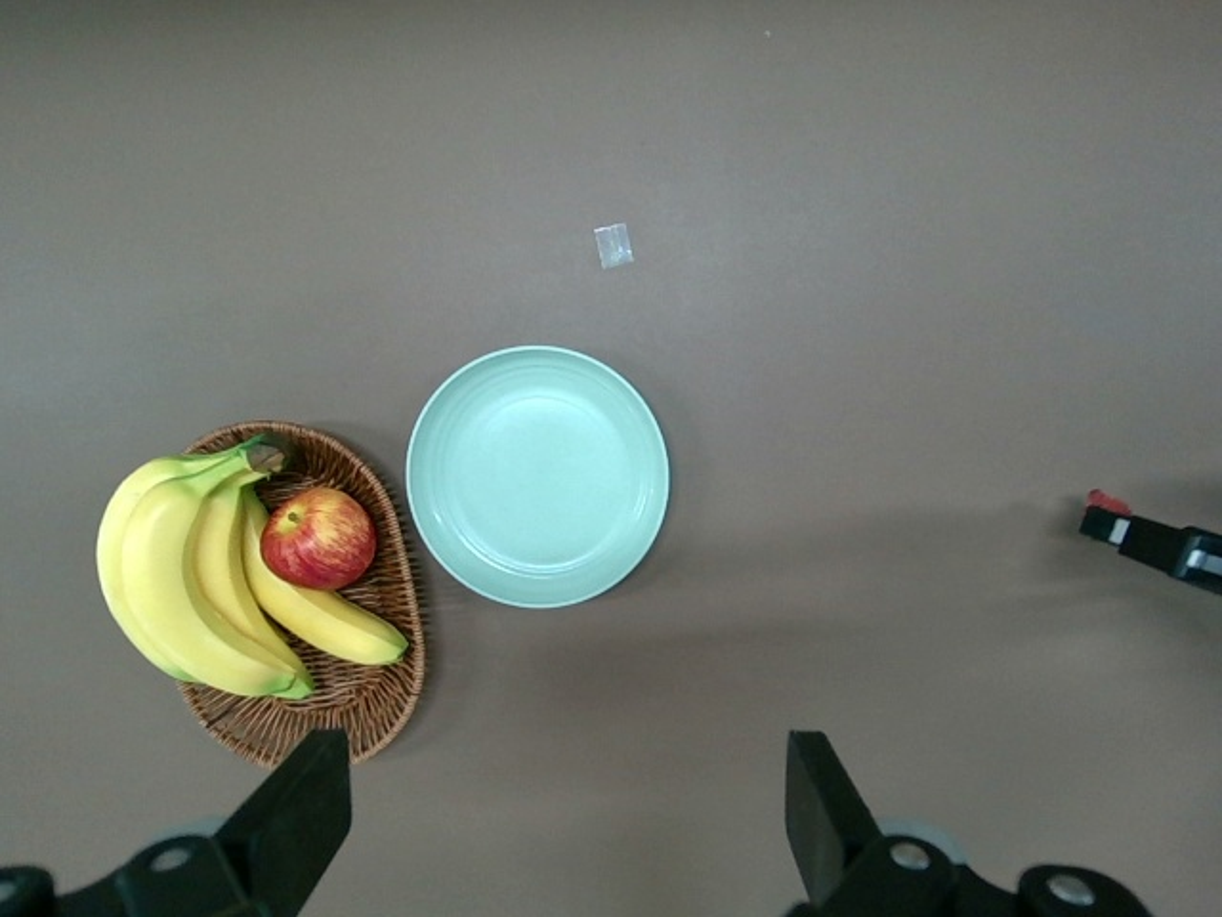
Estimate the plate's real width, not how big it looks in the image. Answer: about 0.198 meters
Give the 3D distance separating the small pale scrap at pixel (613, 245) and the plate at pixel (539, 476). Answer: about 0.183 meters
